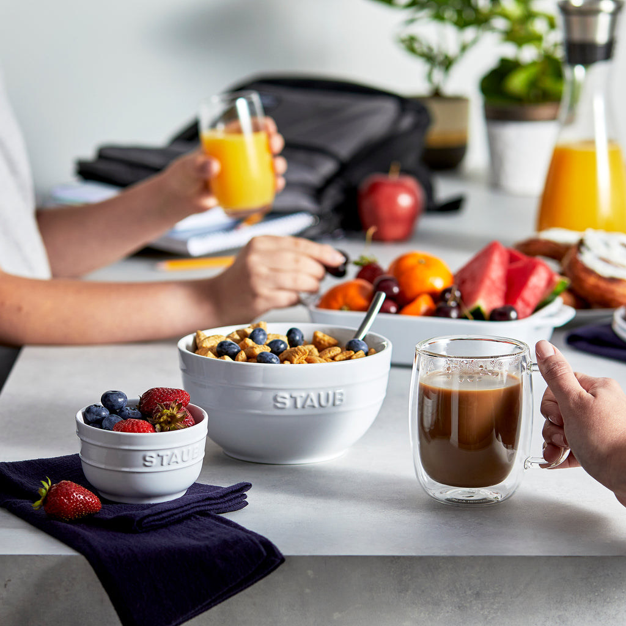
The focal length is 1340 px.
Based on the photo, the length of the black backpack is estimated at 48 centimetres.
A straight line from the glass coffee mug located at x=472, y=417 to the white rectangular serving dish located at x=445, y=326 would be 26 centimetres long.
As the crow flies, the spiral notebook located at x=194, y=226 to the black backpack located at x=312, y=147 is 25 centimetres.
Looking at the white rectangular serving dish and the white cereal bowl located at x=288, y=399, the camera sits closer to the white cereal bowl.
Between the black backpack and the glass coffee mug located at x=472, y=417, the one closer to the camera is the glass coffee mug.
